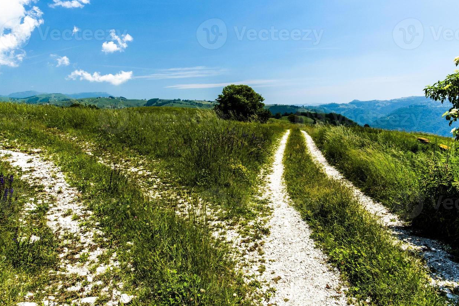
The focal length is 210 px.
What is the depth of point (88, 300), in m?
3.271
